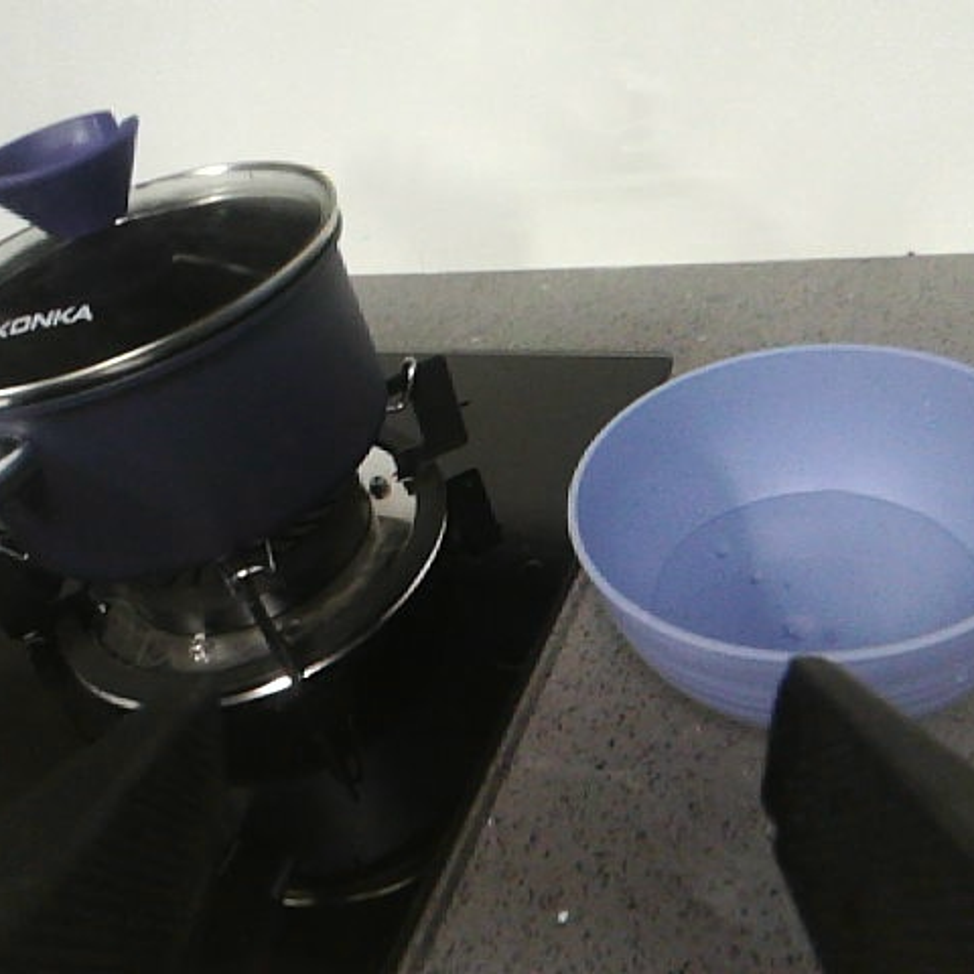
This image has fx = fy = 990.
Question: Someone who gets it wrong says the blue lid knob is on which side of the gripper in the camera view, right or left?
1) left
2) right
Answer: 2)

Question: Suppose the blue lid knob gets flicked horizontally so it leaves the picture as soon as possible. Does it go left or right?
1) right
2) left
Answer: 2)

